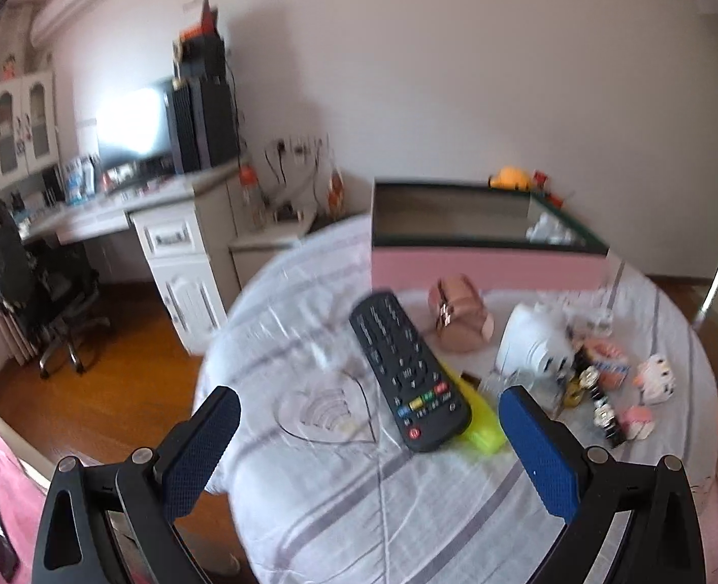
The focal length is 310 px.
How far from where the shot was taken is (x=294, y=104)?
46.05 inches

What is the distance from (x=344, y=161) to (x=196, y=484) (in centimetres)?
139.2

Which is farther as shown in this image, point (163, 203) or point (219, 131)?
point (219, 131)

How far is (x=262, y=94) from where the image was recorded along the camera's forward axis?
3.732 feet

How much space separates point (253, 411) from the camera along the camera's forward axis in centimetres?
19.4

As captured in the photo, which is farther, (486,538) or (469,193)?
(469,193)

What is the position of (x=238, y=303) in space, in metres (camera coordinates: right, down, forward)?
(-0.124, 0.012, 0.308)

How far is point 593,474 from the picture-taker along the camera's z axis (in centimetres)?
5.1

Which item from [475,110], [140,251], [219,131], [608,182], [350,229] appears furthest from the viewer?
[140,251]

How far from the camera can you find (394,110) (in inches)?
46.36

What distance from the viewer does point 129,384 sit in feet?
3.505

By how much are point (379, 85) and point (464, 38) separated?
1.500ft

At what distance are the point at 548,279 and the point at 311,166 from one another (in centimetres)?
122.3

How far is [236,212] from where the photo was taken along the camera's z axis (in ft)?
3.787

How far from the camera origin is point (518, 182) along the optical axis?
113.2cm

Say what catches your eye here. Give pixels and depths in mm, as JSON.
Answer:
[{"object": "pink pouch", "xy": [458, 314], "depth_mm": 221}, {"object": "desk", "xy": [121, 213], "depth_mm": 860}, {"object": "black remote control", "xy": [408, 370], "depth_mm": 199}, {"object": "bed", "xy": [374, 513], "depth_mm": 134}]

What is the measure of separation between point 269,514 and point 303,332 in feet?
0.498

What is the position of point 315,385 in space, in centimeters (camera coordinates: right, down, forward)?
(-3.1, 6.5, 21.2)
